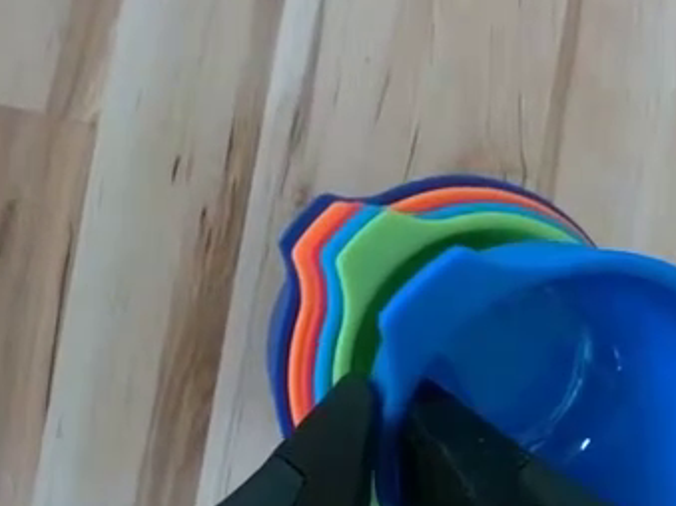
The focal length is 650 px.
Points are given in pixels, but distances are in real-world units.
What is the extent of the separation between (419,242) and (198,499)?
111 millimetres

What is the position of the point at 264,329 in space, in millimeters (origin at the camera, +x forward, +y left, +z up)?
(188, 22, -23)

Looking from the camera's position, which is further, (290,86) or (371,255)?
(290,86)

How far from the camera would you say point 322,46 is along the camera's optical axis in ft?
0.638

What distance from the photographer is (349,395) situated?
0.306 ft

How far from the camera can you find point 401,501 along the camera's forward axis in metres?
0.093

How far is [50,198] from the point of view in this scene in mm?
176

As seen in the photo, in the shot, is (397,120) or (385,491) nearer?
(385,491)

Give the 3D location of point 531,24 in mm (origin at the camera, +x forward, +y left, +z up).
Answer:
(210, -61, 72)

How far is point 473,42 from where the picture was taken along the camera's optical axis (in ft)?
0.673

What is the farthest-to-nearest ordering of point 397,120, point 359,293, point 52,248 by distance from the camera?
point 397,120 > point 52,248 > point 359,293

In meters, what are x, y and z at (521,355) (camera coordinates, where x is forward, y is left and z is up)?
(0.123, -0.035, -0.020)

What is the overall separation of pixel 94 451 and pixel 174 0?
129 mm

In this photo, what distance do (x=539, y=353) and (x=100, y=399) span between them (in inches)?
4.71

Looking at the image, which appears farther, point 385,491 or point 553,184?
point 553,184

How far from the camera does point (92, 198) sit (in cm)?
17.9

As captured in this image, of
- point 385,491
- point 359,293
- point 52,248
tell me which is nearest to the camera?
point 385,491

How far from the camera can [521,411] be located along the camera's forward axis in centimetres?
12.6

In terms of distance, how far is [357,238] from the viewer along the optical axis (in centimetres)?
11.9

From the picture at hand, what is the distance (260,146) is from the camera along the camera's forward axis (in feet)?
0.622

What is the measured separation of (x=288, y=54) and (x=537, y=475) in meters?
0.152

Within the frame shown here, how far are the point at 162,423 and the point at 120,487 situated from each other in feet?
0.069
